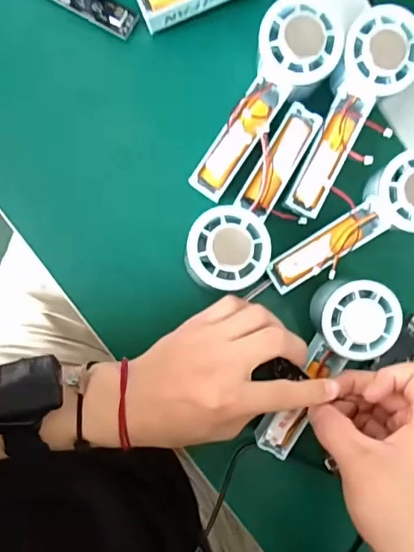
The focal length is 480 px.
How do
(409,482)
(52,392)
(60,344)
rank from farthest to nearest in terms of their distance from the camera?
(60,344) → (52,392) → (409,482)

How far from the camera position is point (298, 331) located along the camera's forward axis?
0.396m

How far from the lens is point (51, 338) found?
551mm

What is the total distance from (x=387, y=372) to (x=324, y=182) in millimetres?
148

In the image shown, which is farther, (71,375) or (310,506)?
(310,506)

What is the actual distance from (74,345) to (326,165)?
356mm

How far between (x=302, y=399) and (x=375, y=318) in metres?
0.080

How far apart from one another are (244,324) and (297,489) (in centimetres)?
17.6

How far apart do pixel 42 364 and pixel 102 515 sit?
0.158 m

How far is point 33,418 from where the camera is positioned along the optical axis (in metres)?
0.301

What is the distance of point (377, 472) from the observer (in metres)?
0.274

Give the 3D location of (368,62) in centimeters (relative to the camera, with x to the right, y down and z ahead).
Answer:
(11.4, -15.0, 34.4)

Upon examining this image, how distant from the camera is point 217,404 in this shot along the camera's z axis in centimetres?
29.8

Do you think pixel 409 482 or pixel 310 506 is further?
pixel 310 506

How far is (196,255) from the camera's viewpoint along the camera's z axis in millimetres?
334

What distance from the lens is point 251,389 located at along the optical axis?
30.5 cm

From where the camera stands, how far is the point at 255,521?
0.389m

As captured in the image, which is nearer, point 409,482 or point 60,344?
point 409,482

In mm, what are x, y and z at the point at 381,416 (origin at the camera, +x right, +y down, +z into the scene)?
(126, 102, 338)

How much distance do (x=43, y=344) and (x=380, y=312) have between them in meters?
0.371

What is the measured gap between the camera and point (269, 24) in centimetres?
34.1

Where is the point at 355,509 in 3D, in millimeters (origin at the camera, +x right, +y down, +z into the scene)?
(89, 140, 278)

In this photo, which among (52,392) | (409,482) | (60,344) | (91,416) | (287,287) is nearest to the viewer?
(409,482)
